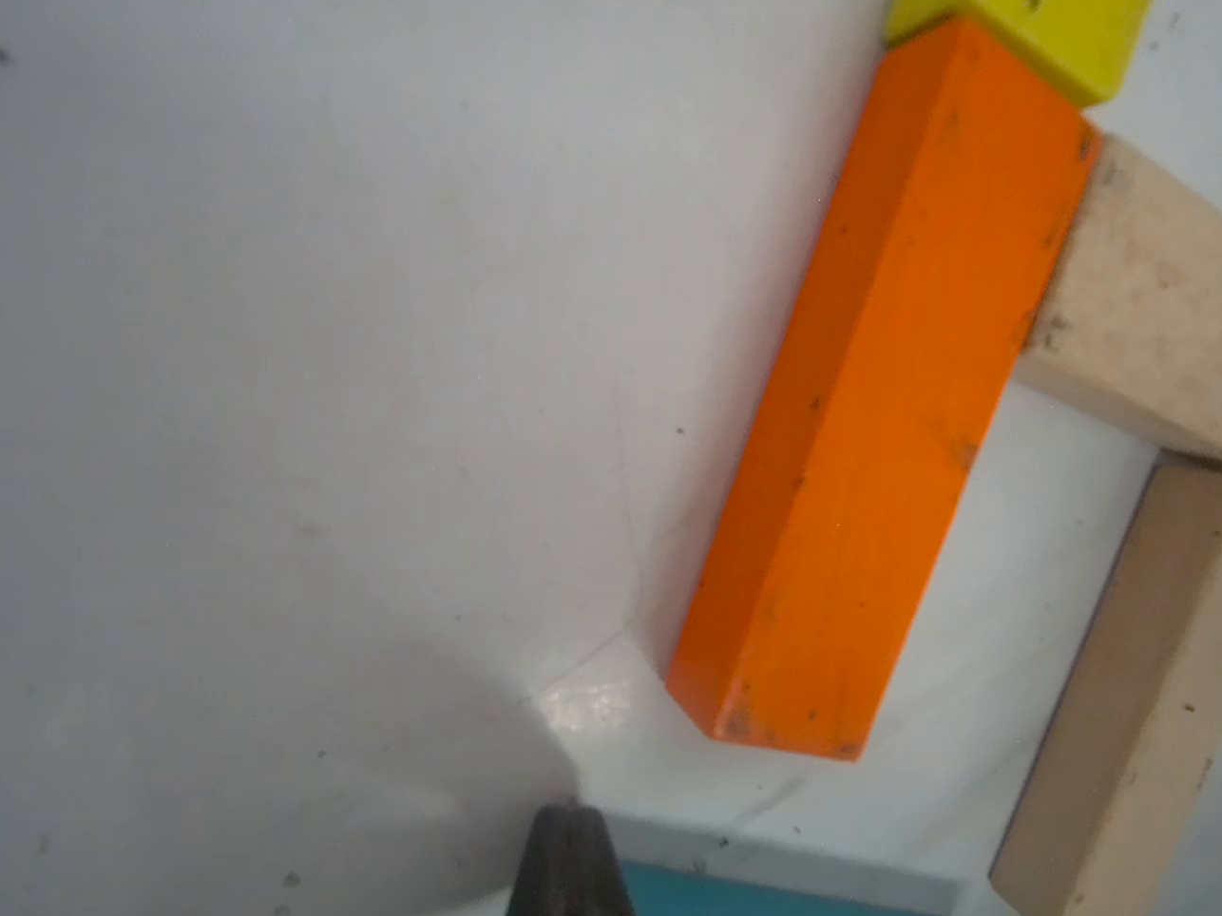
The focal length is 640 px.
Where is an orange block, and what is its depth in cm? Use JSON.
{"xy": [972, 154], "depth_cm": 7.8}
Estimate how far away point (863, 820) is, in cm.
11.8
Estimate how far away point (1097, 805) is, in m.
0.121
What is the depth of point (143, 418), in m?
0.067
